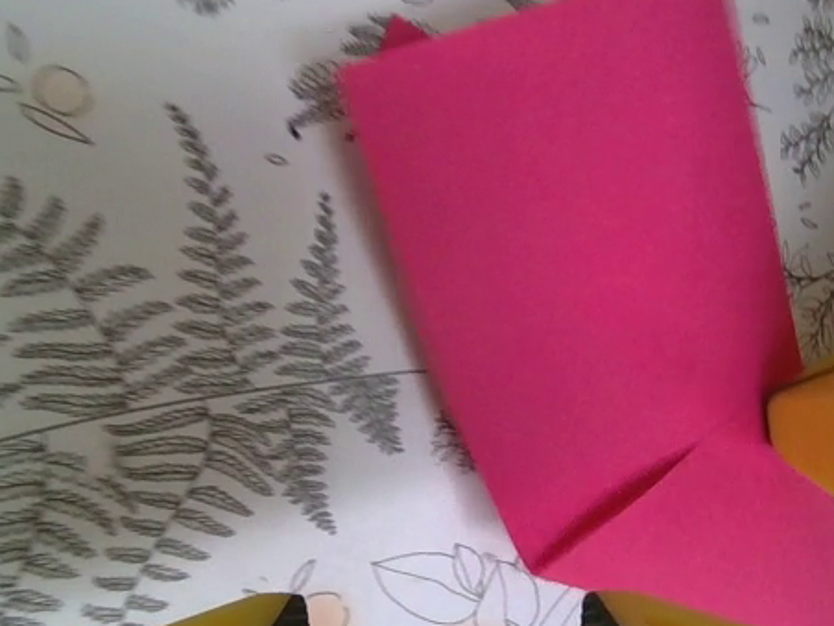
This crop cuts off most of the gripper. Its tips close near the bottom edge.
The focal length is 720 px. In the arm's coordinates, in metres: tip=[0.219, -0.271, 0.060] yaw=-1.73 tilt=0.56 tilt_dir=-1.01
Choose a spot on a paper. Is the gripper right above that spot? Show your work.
Paper: pixel (576, 266)
Going straight down, the gripper lands at: (340, 523)
Offset right in the picture ≈ 0.050 m
Offset up in the picture ≈ 0.048 m
Picture right, in the arm's axes = (cos(yaw), sin(yaw)) = (cos(-1.73), sin(-1.73)) = (-0.159, -0.987)
Picture up, in the arm's axes = (-sin(yaw), cos(yaw)) = (0.987, -0.159)
Move = offset right × picture right + offset up × picture up = 0.050 × (-0.159, -0.987) + 0.048 × (0.987, -0.159) = (0.039, -0.057) m
Target = tip + move = (0.219, -0.271) + (0.039, -0.057) = (0.258, -0.328) m
Length of the move = √(0.039² + (-0.057)²) = 0.069 m
Lined up (within 0.02 m)? 0.069 ≥ 0.02, so no
